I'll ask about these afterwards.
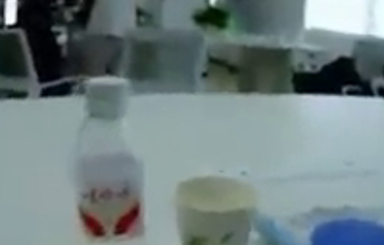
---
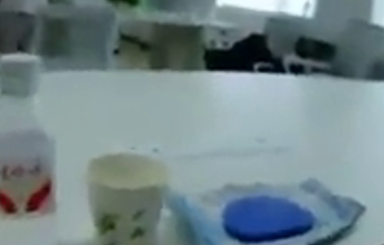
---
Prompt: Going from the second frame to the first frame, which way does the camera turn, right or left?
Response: Left.

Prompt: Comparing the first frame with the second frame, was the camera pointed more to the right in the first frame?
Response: No.

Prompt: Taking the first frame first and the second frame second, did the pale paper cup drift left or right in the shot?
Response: Left.

